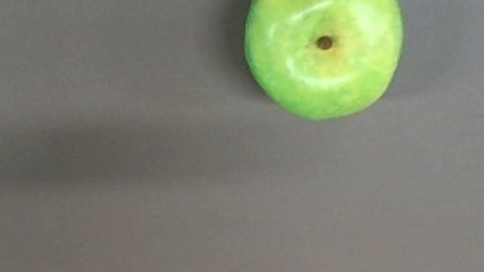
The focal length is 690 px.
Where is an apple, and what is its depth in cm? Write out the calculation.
Pixel: (324, 16)
Edges: (246, 36), (403, 36)
Apparent size = 403 - 246 = 157 px
Actual size ~ 7.3 cm
Distance = focal length * actual size / apparent size = 690 * 7.3 / 157 = 32.1 cm
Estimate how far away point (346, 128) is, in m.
0.397
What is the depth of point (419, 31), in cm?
37.2
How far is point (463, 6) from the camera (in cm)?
36.6
